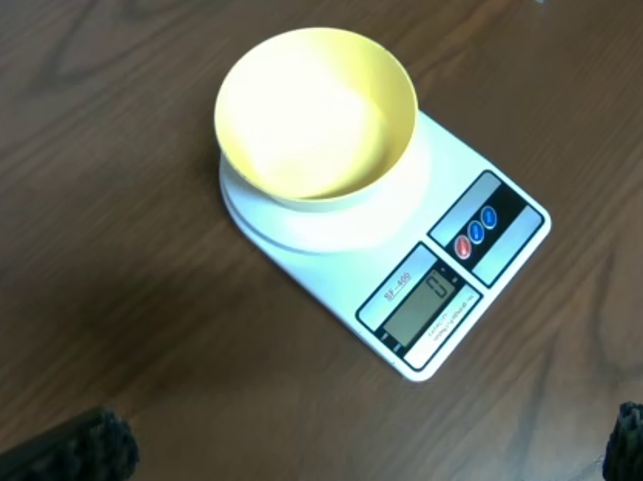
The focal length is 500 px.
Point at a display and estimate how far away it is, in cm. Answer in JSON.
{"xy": [434, 292], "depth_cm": 32.5}
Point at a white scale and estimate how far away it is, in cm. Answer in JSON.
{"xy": [409, 258], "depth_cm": 32.9}
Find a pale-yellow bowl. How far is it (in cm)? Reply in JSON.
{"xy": [316, 102], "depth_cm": 33.5}
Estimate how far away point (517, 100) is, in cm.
39.7
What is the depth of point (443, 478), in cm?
30.5
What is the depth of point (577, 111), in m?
0.394
